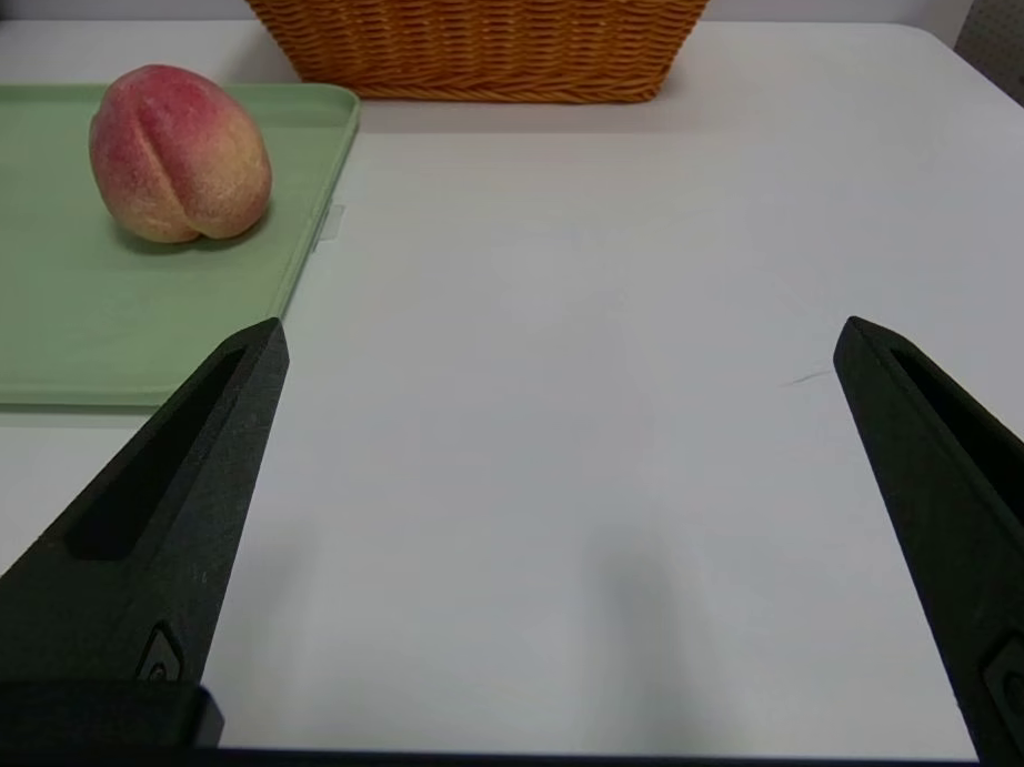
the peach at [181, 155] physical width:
6.9 cm
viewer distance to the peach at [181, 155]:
28.7 cm
